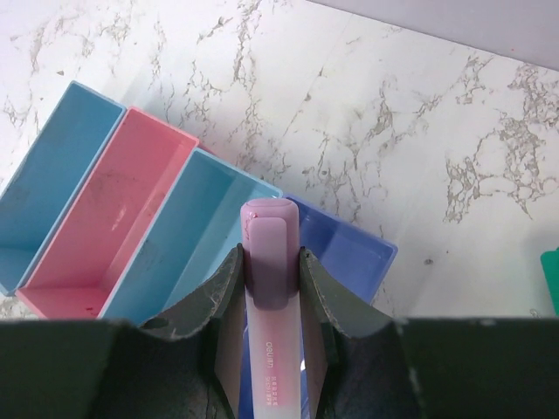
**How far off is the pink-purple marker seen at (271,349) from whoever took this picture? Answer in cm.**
Somewhere near 15.2 cm.

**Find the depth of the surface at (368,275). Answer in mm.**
Around 255 mm.

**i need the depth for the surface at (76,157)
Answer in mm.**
Roughly 322 mm from the viewpoint.

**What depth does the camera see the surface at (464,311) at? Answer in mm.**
It's 236 mm away.

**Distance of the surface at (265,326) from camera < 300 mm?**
Yes

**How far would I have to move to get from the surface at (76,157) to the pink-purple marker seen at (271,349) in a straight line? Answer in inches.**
That's roughly 10.9 in.

